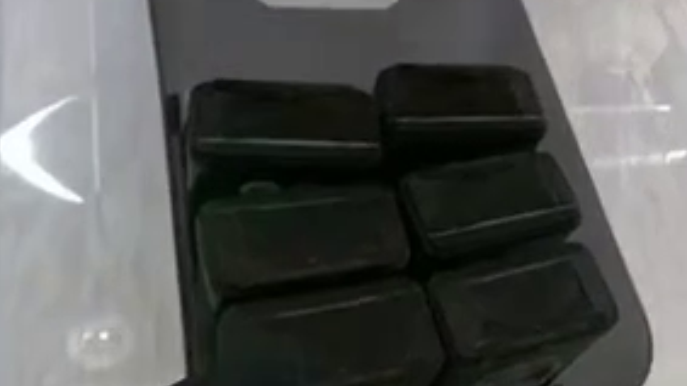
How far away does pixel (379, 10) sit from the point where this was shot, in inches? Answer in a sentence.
Seen from the camera, pixel (379, 10) lies at a depth of 13.1 in.

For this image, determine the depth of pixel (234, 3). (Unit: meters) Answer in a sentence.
The depth of pixel (234, 3) is 0.314 m.

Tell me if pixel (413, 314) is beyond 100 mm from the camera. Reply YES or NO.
YES

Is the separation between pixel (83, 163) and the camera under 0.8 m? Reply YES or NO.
YES

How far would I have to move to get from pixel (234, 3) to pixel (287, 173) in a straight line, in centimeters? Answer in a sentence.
The segment joining pixel (234, 3) and pixel (287, 173) has a length of 9.3 cm.

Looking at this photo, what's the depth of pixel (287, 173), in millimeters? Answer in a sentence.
The estimated depth of pixel (287, 173) from the camera is 251 mm.

